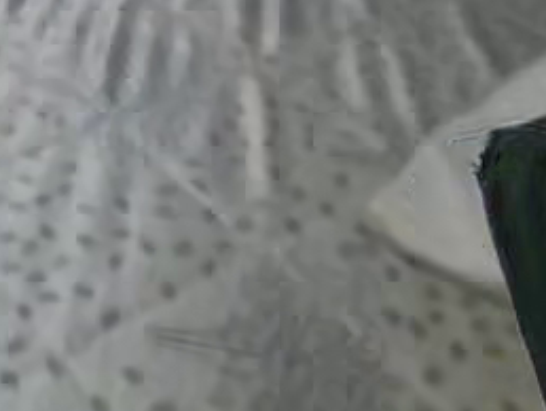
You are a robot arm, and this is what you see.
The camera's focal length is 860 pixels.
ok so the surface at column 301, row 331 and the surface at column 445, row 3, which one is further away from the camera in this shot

The surface at column 445, row 3.

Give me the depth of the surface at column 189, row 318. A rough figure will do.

34 cm.

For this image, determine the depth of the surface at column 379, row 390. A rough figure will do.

33 cm.

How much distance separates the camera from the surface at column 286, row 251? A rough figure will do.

37 cm.

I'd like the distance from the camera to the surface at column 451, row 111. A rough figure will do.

48 cm.

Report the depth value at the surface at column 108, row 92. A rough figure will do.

43 cm.

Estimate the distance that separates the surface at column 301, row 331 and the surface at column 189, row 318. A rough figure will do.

4 cm.

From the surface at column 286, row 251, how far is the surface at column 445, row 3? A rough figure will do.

27 cm.

